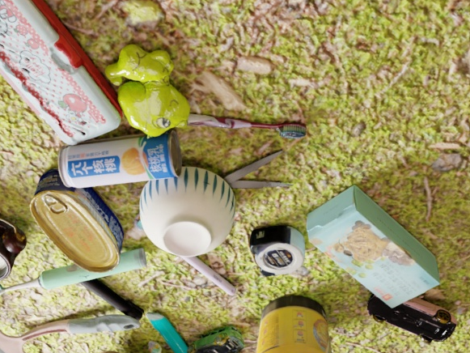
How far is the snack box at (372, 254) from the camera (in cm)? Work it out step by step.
Edges: (322, 204), (423, 293)
True size ≈ 16.6 cm
Size in the image = sqrt((423 - 322)^2 + (293 - 204)^2) = 135 px
Focal length ≈ 740 px
Depth = focal length * true size / size in the image = 740 * 16.6 / 135 = 91.0 cm
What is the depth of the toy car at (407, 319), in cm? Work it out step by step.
Edges: (369, 297), (453, 331)
True size ≈ 12.5 cm
Size in the image = sqrt((453 - 369)^2 + (331 - 297)^2) = 91 px
Depth = focal length * true size / size in the image = 740 * 12.5 / 91 = 101.6 cm
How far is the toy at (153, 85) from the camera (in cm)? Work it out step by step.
Edges: (128, 44), (163, 133)
True size ≈ 10.2 cm
Size in the image = sqrt((163 - 128)^2 + (133 - 44)^2) = 96 px
Depth = focal length * true size / size in the image = 740 * 10.2 / 96 = 78.6 cm
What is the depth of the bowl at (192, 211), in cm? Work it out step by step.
Edges: (139, 209), (235, 209)
True size ≈ 11.4 cm
Size in the image = 235 - 139 = 96 px
Depth = focal length * true size / size in the image = 740 * 11.4 / 96 = 87.9 cm
